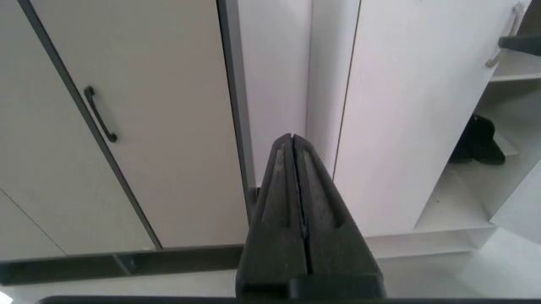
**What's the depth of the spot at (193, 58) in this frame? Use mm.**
About 314 mm from the camera.

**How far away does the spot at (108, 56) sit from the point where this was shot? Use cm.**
About 30.5 cm.

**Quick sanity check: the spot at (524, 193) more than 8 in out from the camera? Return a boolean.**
True

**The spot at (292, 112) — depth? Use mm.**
That's 605 mm.

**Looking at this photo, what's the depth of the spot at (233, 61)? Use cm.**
Estimated at 33.0 cm.

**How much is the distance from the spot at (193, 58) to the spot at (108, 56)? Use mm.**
I get 92 mm.

